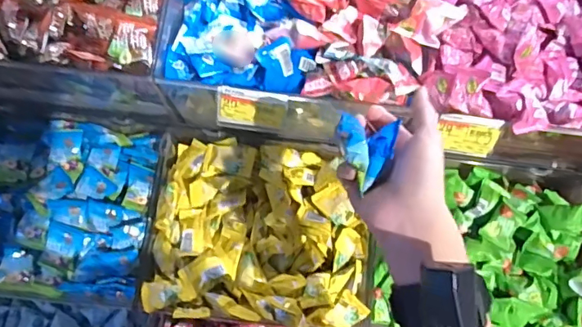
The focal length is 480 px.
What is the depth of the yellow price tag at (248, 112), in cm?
53.7
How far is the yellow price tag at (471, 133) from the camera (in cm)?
53.9
